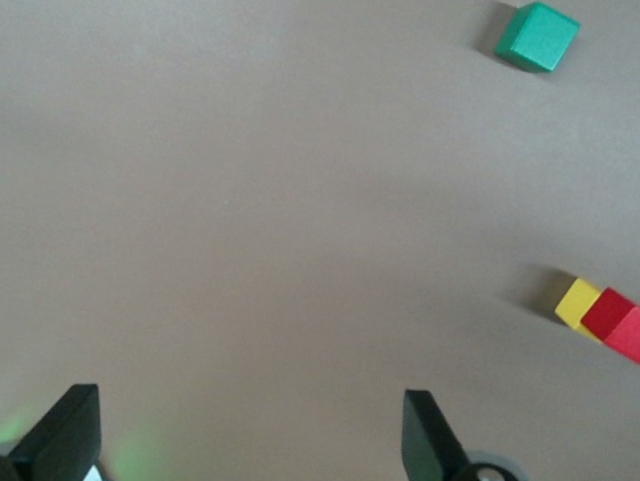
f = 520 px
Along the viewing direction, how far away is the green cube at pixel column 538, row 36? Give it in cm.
49.0cm

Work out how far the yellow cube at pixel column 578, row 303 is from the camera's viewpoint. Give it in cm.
58.3cm

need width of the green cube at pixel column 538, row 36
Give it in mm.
60mm

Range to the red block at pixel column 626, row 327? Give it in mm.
508mm

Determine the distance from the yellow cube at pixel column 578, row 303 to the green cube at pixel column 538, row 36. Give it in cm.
30.0cm

